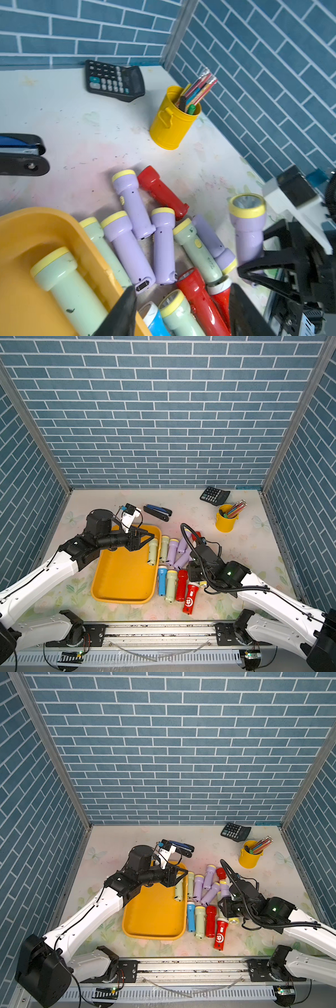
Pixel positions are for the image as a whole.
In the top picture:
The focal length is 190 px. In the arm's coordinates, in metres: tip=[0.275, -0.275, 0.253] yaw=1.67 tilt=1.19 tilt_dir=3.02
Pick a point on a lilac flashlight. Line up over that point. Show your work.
Lilac flashlight: pixel (246, 229)
Where the gripper would land: (100, 319)
Gap right in the image ≈ 0.140 m
Gap up in the image ≈ 0.089 m
Image right, in the arm's axes = (cos(yaw), sin(yaw)) = (cos(1.67), sin(1.67)) = (-0.099, 0.995)
Image up, in the arm's axes = (-sin(yaw), cos(yaw)) = (-0.995, -0.099)
Move = gap right × image right + gap up × image up = 0.140 × (-0.099, 0.995) + 0.089 × (-0.995, -0.099) = (-0.102, 0.130) m
Target = tip + move = (0.275, -0.275) + (-0.102, 0.130) = (0.173, -0.145) m
Distance to move = √((-0.102)² + 0.130²) = 0.165 m
Already lined up (within 0.02 m)? 0.165 ≥ 0.02, so no
